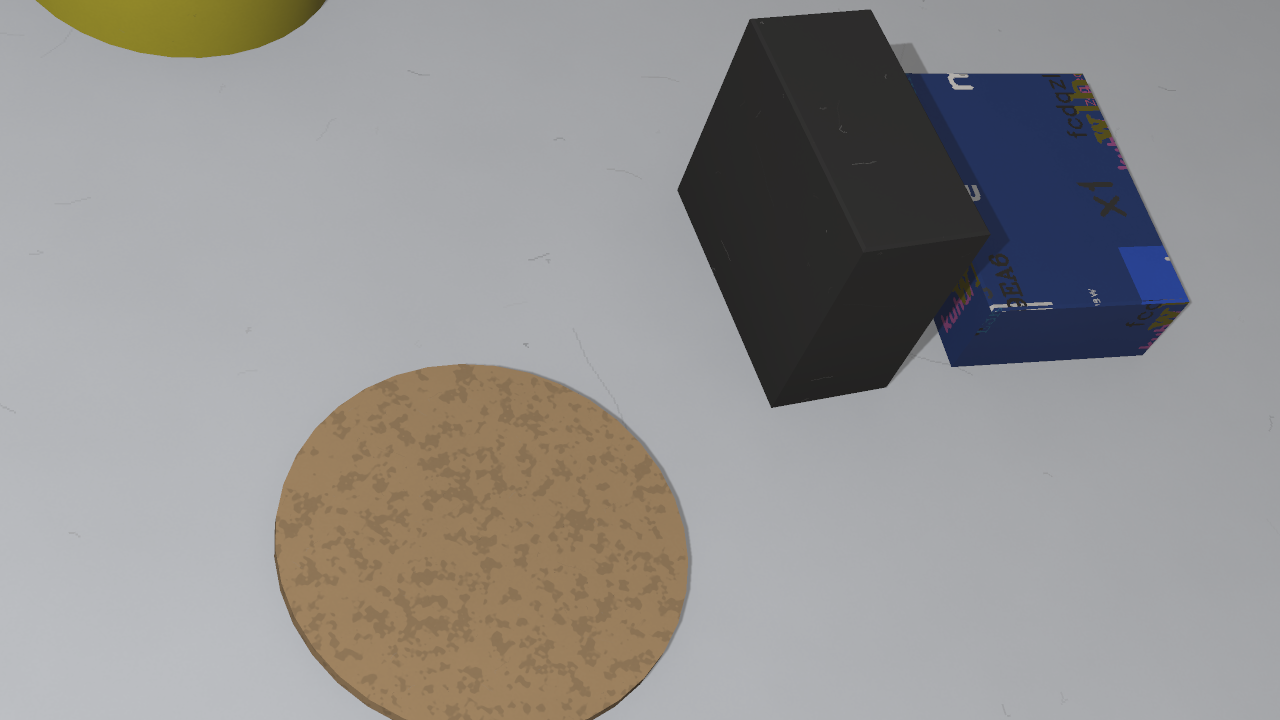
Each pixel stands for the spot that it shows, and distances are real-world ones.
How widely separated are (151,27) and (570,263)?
5.36 inches

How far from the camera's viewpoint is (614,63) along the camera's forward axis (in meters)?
0.536

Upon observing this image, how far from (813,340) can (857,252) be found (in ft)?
0.121

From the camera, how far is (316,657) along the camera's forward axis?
402 millimetres

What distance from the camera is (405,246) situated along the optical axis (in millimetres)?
476

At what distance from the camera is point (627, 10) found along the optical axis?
55.0 cm

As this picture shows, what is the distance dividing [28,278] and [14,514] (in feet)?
0.226

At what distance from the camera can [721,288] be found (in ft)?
1.620

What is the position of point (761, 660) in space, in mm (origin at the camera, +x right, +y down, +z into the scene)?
(31, 76, 432)

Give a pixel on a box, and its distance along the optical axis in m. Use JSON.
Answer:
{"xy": [1046, 225], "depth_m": 0.501}

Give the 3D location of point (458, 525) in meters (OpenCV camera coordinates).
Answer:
(-0.046, 0.042, 0.427)

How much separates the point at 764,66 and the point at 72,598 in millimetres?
219

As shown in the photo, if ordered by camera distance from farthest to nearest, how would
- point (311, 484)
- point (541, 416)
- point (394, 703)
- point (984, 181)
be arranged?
1. point (984, 181)
2. point (541, 416)
3. point (311, 484)
4. point (394, 703)

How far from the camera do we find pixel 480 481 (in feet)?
1.429

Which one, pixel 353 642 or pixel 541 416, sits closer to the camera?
pixel 353 642

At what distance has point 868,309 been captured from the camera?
1.458 feet

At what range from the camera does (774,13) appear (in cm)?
56.7

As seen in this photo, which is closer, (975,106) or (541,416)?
(541,416)
